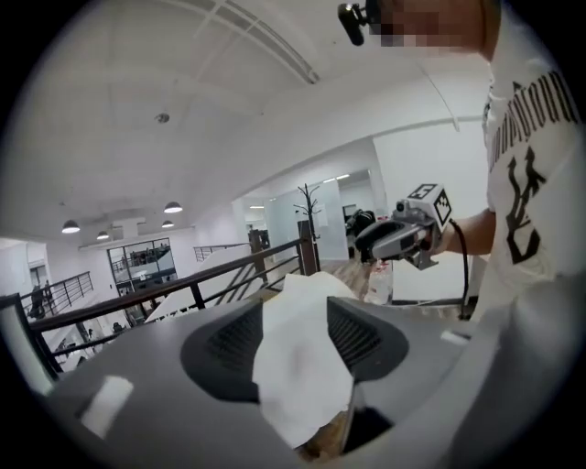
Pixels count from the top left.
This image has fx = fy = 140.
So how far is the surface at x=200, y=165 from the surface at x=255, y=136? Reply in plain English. Approximately 7.8 feet.
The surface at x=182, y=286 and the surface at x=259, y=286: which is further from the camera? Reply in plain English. The surface at x=259, y=286 is farther.
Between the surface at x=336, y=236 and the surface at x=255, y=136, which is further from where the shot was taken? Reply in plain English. The surface at x=336, y=236 is more distant.
